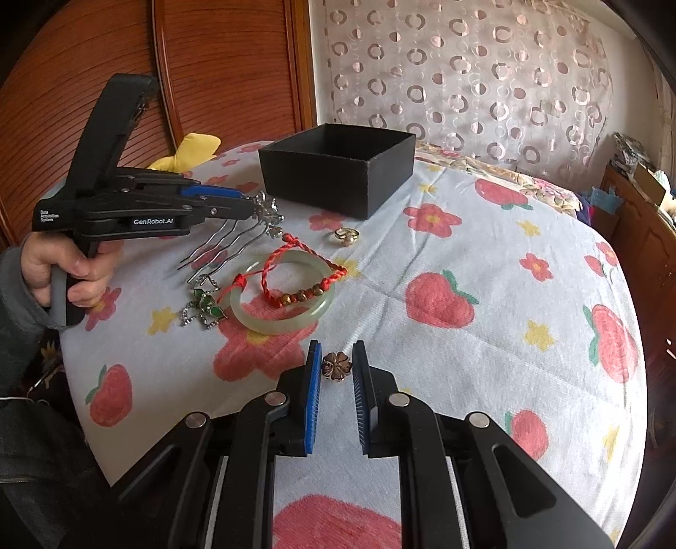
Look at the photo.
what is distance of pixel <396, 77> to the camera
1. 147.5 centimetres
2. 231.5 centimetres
1.
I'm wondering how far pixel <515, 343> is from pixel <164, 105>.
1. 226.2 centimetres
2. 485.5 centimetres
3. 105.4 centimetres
3.
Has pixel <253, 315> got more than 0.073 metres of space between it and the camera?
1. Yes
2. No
1.
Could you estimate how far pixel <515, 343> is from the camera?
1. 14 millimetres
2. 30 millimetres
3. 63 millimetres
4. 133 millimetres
4.
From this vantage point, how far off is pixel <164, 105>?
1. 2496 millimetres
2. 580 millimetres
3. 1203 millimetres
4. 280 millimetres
2.
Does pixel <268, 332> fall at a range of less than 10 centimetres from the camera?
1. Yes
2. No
2.
